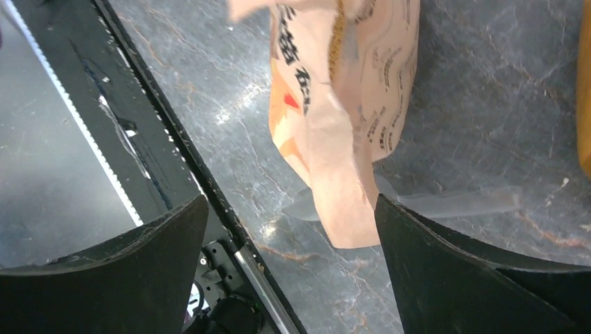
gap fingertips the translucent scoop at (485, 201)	0.25 m
